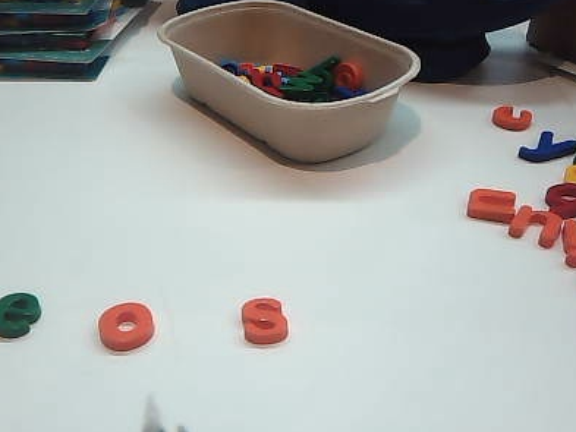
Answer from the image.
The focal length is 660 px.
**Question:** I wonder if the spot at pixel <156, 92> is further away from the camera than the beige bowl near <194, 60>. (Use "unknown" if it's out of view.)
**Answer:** yes

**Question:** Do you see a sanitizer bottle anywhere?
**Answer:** no

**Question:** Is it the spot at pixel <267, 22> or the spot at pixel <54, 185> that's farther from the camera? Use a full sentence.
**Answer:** Between the spot at pixel <54, 185> and the spot at pixel <267, 22>, the one that lies farther from the camera is the spot at pixel <267, 22>.

